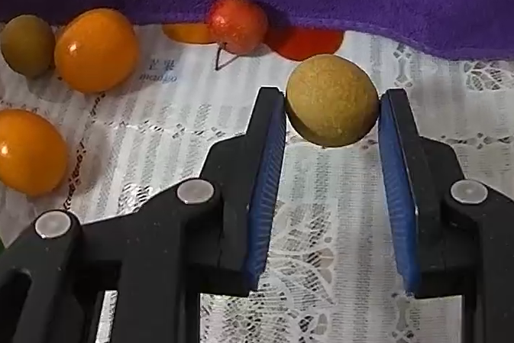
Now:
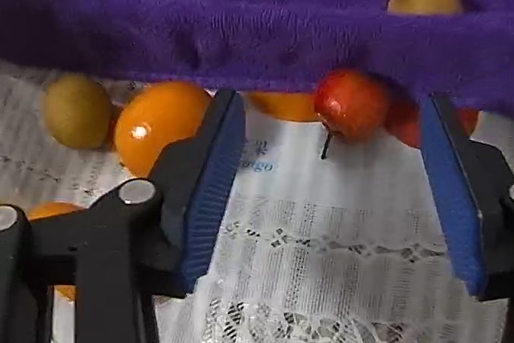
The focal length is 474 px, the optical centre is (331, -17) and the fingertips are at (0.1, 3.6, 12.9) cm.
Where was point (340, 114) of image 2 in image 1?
[224, 27]
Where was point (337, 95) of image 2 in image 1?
[221, 12]
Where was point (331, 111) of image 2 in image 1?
[217, 25]
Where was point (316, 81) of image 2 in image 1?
[209, 6]
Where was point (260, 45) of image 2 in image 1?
out of view
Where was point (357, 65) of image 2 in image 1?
out of view
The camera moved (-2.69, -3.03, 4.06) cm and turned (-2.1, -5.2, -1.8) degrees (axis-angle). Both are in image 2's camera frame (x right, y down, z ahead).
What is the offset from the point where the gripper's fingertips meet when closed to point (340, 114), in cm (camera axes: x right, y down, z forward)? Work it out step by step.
In image 1: (224, 27)
Lens distortion: small
Without the rotation = (224, 27) rotated by (2.1, 5.2, 1.8) degrees = (268, 6)
Parallax in y = 6 - 114 = -108 px
Pixels from centre = 6 - (-17) = 23 px
Depth = (focal length · move down - pixels from centre · move ahead) / parallax = (474 · (-3.03) - 23 · 4.06) / (-108) = (-1436.22 - 93.38) / (-108) = -1529.6 / (-108) = 14.2 cm
Right of the camera = (x - centre x) · depth / focal length = (340 - 331) · 14.2 / 474 = 0.3 cm
Down from the camera = (y - centre y) · depth / focal length = (114 - (-17)) · 14.2 / 474 = 3.9 cm
From the fingertips = (right, down, depth) - fingertips = (0.3, 3.9, 14.2) - (0.1, 3.6, 12.9) = (0.2, 0.3, 1.3) cm
Between the fingers? maybe
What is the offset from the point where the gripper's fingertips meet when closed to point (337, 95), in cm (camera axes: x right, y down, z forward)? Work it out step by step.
In image 1: (221, 12)
Lens distortion: small
Without the rotation = (221, 12) rotated by (2.1, 5.2, 1.8) degrees = (265, -8)
Parallax in y = -8 - 95 = -103 px
Pixels from centre = -8 - (-17) = 9 px
Depth = (focal length · move down - pixels from centre · move ahead) / parallax = (474 · (-3.03) - 9 · 4.06) / (-103) = (-1436.22 - 36.54) / (-103) = -1472.76 / (-103) = 14.3 cm
Right of the camera = (x - centre x) · depth / focal length = (337 - 331) · 14.3 / 474 = 0.2 cm
Down from the camera = (y - centre y) · depth / focal length = (95 - (-17)) · 14.3 / 474 = 3.4 cm
From the fingertips = (right, down, depth) - fingertips = (0.2, 3.4, 14.3) - (0.1, 3.6, 12.9) = (0.1, -0.2, 1.4) cm
Between the fingers? maybe
